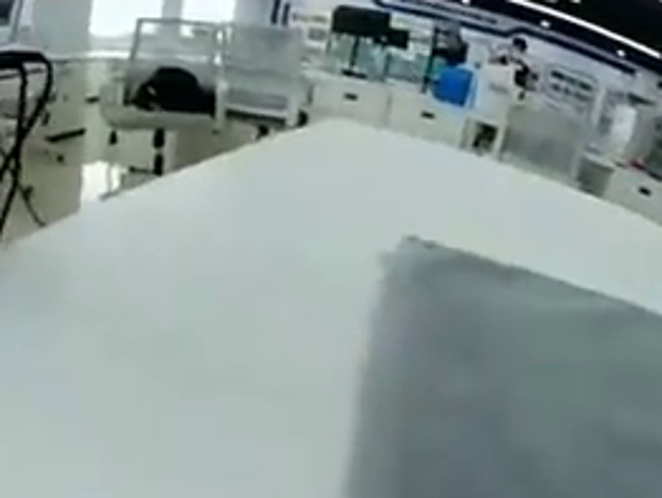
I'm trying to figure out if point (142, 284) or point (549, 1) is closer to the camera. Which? Point (142, 284).
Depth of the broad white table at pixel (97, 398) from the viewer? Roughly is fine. 0.2 meters.
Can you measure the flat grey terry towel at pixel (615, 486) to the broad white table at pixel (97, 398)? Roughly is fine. 0.2 meters.
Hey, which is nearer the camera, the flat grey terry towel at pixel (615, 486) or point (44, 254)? The flat grey terry towel at pixel (615, 486).
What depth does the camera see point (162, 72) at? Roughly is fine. 2.4 meters.
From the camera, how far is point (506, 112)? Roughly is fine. 2.7 meters.
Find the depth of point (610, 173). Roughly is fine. 2.6 meters.
